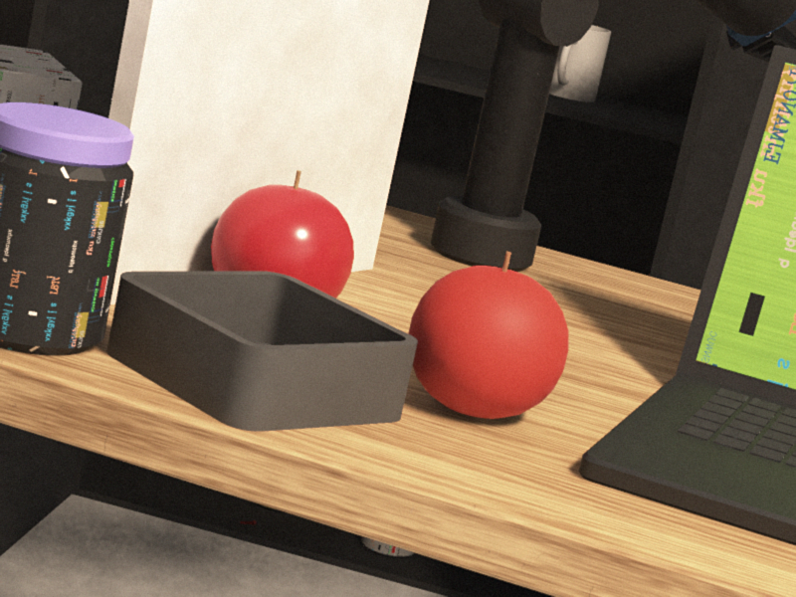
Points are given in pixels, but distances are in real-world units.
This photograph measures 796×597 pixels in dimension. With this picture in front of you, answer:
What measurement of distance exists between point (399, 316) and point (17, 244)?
11.94 inches

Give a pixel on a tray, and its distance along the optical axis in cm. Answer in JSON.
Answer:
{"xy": [252, 370], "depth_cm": 98.0}

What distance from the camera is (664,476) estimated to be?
1.013 meters

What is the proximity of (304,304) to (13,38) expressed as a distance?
2778 millimetres

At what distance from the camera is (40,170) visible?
100.4cm

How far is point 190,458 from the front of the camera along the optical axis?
38.91 inches

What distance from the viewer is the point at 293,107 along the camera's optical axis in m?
1.231

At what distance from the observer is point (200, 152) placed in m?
1.172

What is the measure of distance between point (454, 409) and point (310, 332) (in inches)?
3.41

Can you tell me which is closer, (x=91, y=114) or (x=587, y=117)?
(x=91, y=114)

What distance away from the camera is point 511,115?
1.412 m

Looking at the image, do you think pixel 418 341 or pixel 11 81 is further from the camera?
pixel 11 81

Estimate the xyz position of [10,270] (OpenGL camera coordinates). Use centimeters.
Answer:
(-18.5, 1.4, -101.5)

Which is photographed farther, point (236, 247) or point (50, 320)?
point (236, 247)

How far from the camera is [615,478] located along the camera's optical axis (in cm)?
101.3

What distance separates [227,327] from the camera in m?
1.109

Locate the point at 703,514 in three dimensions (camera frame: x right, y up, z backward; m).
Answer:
(0.144, -0.102, -1.002)

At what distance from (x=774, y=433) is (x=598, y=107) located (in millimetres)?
1555
